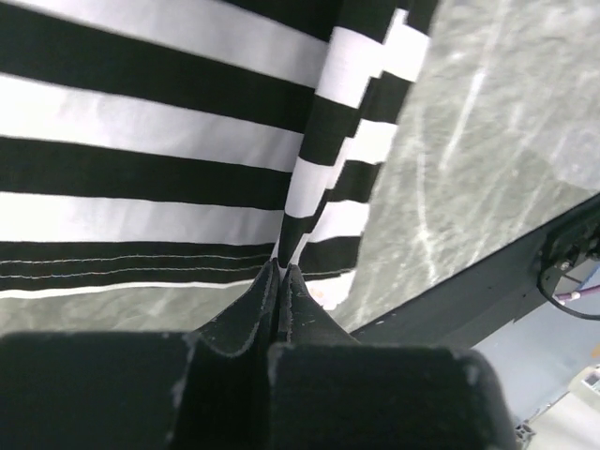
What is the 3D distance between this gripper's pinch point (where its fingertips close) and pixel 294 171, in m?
0.05

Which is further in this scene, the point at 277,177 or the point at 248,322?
the point at 277,177

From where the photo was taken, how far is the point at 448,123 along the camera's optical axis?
21.2 cm

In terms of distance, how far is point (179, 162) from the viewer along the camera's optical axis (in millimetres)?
148

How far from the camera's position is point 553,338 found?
1.679ft

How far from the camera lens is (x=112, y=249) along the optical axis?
0.15 meters

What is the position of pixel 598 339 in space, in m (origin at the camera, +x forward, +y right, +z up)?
(0.648, 0.535, -0.201)

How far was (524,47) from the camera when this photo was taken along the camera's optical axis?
213 millimetres

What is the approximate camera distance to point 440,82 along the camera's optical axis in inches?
7.65

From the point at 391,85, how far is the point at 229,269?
12.0 cm

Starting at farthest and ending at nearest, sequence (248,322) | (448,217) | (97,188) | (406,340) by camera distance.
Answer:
(406,340)
(448,217)
(97,188)
(248,322)

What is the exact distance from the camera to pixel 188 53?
130mm

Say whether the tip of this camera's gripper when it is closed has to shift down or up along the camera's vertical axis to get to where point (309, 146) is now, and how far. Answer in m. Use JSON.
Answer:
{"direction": "up", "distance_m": 0.053}

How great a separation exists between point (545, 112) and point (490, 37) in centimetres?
9.1

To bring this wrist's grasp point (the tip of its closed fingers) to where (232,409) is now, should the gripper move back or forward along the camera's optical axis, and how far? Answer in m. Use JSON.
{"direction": "back", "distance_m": 0.093}

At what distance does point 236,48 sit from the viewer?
0.14 metres

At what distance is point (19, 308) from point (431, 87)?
0.707 ft

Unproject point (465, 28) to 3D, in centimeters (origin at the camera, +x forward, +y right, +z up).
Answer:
(18.6, 8.5, 10.2)

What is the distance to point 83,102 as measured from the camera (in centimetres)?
12.2

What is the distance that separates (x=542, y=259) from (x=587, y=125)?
0.13 metres

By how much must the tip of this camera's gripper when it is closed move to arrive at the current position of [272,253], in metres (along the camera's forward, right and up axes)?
(0.040, -0.008, 0.004)

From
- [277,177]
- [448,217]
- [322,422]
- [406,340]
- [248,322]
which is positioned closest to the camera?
[322,422]

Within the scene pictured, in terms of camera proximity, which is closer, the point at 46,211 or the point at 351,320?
the point at 46,211

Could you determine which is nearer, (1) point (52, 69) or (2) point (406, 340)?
(1) point (52, 69)

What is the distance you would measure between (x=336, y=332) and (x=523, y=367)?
550mm

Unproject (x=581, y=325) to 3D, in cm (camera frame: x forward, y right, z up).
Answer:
(55.4, 43.2, -15.0)
